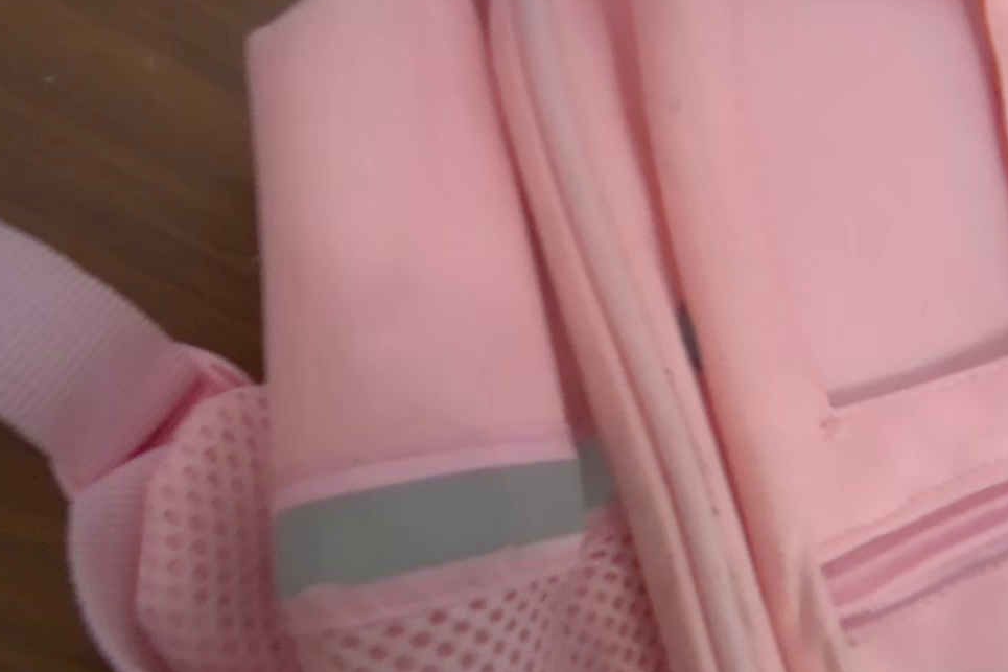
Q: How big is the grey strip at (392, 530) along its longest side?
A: 0.050 m
